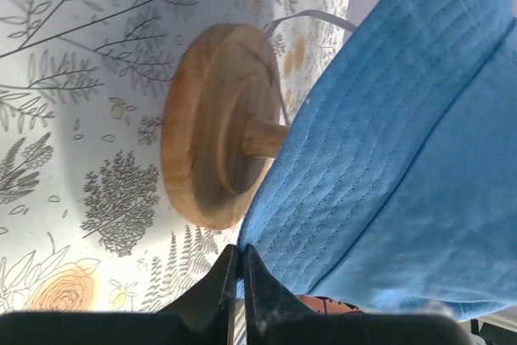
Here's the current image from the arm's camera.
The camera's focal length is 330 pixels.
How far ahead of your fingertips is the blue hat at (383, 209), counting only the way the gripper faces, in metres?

0.046 m.

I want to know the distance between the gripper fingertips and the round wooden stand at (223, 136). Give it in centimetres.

9.8 cm.

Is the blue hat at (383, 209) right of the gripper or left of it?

Right.

